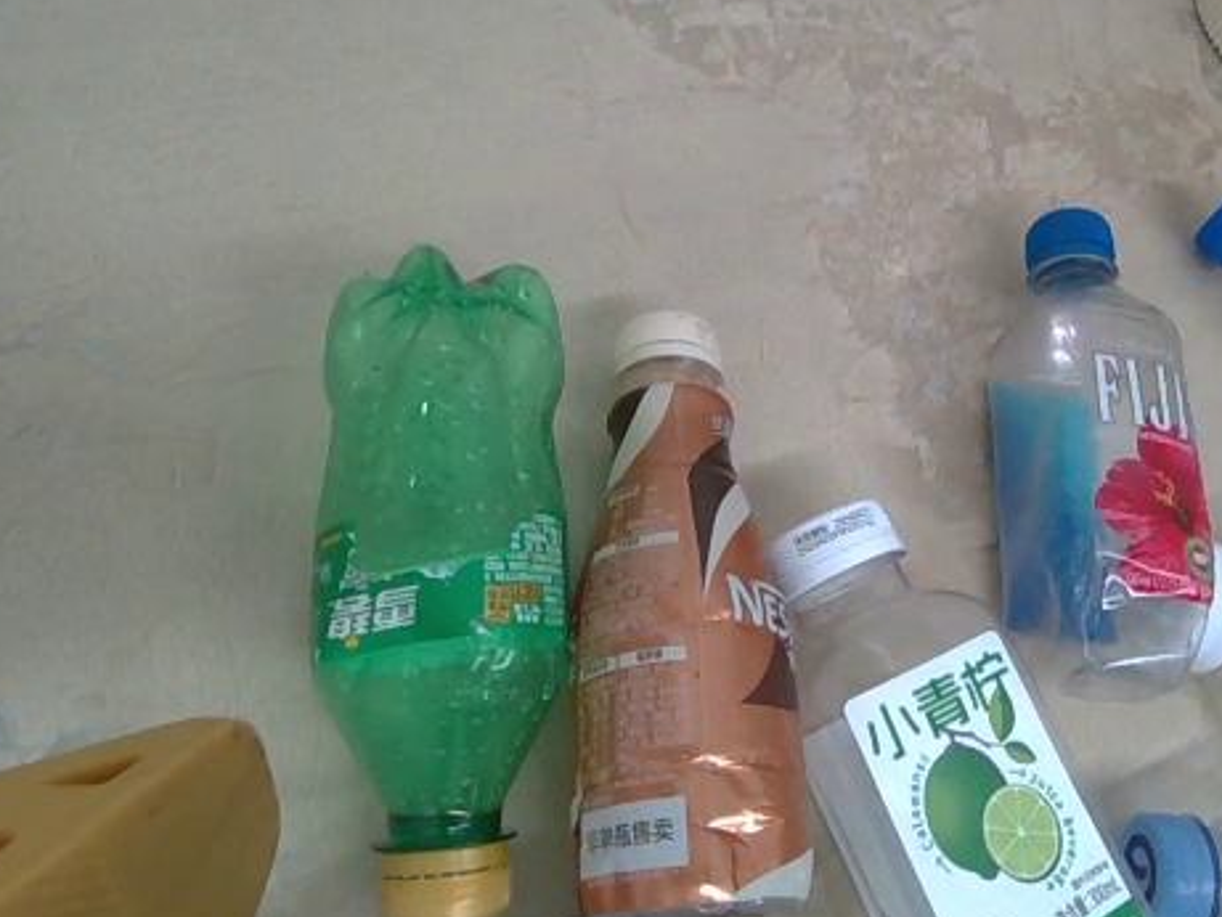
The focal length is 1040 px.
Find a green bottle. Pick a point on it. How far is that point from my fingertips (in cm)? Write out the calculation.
Where the fingertips would meet: pixel (761, 752), depth ≈ 9.4 cm
Green bottle: pixel (441, 560), depth ≈ 23.6 cm
Ahead = object depth − fingertip depth = 23.6 − 9.4 = 14.2 cm
Right of the fingertips ≈ -7.2 cm
Down from the fingertips ≈ 0.8 cm
Distance = √(ahead² + right² + down²) = √(14.2² + (-7.2)² + 0.8²) = 15.9 cm
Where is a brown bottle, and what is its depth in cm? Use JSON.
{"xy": [690, 777], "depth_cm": 22.6}
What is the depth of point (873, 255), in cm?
37.9
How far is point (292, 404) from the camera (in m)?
0.300
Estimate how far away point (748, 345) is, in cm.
34.9
